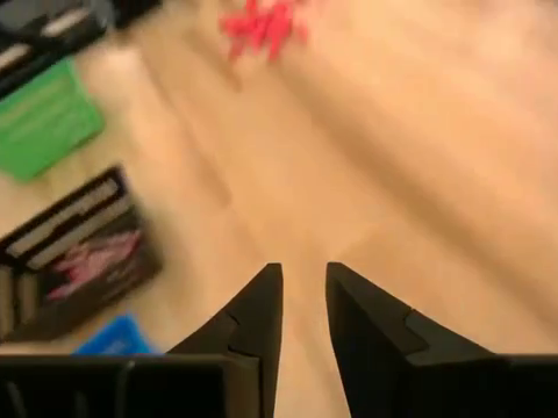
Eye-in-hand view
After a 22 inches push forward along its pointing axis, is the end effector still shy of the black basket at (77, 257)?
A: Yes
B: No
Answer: B
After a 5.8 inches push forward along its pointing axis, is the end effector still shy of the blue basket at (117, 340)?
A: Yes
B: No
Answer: B
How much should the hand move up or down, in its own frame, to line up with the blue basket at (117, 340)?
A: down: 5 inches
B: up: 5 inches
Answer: A
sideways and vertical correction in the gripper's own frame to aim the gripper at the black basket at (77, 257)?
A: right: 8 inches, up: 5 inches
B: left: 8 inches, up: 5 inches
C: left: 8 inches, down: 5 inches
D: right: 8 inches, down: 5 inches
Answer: C
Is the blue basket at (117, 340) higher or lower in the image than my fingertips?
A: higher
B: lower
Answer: B
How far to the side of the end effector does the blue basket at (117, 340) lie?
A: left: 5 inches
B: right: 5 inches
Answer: A
